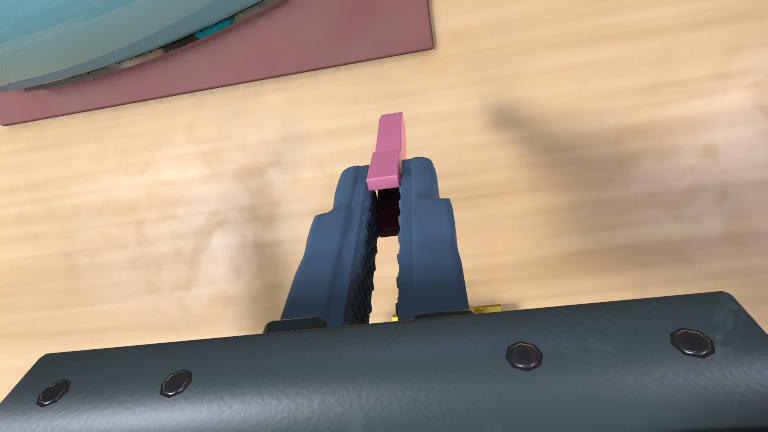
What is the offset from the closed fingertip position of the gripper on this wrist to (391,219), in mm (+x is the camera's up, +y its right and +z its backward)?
(-12, 0, 8)

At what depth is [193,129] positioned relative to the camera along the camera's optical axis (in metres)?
0.302

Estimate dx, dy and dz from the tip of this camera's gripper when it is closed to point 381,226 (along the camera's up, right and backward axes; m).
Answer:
(-0.014, -0.003, 0.009)

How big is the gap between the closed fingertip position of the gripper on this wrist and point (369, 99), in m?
0.148

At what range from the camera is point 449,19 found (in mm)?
272

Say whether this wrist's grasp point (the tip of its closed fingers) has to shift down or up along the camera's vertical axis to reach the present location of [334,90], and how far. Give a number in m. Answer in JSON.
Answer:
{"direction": "up", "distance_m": 0.073}

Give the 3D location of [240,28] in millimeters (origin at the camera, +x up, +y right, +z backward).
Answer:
(124, -95, -285)

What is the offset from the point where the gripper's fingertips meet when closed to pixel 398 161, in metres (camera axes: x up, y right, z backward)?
(0.007, 0.002, 0.011)

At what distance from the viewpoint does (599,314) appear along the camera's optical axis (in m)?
0.061

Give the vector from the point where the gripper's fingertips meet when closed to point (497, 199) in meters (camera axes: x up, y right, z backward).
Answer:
(0.000, 0.071, -0.128)

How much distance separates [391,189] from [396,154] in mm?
13

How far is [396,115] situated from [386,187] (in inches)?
2.46

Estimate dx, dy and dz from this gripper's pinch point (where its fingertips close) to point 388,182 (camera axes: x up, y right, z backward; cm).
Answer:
(0.0, -0.1, 2.0)

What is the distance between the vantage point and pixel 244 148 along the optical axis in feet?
0.981

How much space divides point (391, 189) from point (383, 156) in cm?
1.3

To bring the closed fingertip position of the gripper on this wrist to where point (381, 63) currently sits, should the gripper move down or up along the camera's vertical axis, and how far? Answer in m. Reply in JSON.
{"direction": "up", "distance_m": 0.089}

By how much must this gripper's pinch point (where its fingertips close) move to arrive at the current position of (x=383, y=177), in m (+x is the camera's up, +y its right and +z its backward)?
(0.001, -0.002, 0.020)

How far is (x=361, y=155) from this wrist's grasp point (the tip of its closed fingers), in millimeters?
141

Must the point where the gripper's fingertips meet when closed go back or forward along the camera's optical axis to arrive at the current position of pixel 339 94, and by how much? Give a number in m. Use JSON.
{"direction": "forward", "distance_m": 0.134}

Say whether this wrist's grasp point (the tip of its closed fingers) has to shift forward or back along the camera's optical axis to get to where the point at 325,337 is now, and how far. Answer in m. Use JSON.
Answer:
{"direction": "back", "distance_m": 0.086}
